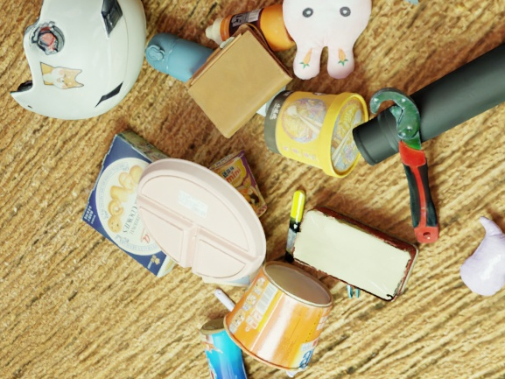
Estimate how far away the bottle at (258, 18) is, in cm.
117.4
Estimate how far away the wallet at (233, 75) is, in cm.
114.5
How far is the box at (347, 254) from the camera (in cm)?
116.7
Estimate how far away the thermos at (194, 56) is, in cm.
121.1
